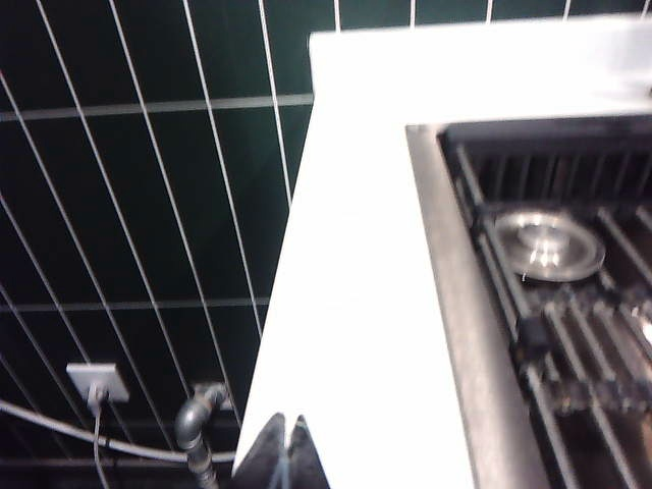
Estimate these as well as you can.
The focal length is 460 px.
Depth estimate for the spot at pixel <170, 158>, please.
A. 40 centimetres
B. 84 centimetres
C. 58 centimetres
C. 58 centimetres

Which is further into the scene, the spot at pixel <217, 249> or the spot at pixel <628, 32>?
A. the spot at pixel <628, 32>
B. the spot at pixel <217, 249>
B. the spot at pixel <217, 249>

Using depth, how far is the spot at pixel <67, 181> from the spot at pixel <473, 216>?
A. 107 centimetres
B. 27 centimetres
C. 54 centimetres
C. 54 centimetres

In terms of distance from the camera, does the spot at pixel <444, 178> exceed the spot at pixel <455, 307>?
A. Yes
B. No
A. Yes

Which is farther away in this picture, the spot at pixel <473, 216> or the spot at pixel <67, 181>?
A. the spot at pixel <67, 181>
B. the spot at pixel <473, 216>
A. the spot at pixel <67, 181>

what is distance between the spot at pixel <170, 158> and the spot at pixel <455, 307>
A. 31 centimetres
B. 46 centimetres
B. 46 centimetres

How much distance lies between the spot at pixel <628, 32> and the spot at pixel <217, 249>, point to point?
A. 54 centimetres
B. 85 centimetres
A. 54 centimetres

